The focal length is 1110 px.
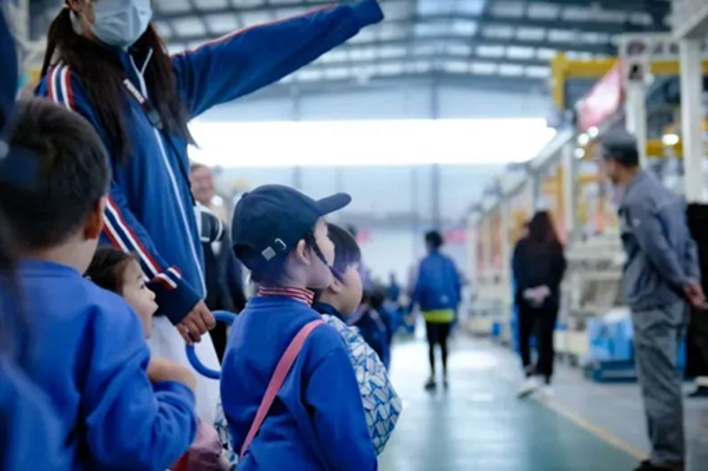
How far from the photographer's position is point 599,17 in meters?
29.8

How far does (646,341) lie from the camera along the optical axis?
6012 millimetres

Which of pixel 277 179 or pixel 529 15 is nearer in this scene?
pixel 529 15

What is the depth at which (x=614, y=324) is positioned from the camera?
12616 millimetres

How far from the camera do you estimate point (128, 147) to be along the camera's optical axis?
2582mm

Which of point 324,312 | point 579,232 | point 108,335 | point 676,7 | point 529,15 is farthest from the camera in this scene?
point 529,15

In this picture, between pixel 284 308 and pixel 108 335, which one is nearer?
pixel 108 335

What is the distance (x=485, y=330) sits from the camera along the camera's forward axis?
26.9 metres

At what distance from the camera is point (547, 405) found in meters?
10.1

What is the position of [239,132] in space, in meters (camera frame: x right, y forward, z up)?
(-3.76, 36.27, 3.38)

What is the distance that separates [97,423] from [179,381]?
0.70 ft

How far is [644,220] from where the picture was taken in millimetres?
6016

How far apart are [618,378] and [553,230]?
8.29 feet

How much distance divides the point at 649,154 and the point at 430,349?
5.54 metres

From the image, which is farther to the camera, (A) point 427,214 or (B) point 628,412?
(A) point 427,214

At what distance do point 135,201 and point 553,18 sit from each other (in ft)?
97.0

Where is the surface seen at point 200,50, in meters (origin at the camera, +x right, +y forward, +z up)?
(-0.40, 2.91, 0.49)

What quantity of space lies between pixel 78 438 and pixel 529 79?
38747 mm

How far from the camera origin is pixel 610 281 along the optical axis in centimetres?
1486

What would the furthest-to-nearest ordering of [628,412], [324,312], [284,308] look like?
[628,412] > [324,312] > [284,308]

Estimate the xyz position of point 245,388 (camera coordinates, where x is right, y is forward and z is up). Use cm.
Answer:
(-25, 255, -35)

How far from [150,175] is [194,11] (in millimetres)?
25860

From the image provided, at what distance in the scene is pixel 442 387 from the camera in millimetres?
12187
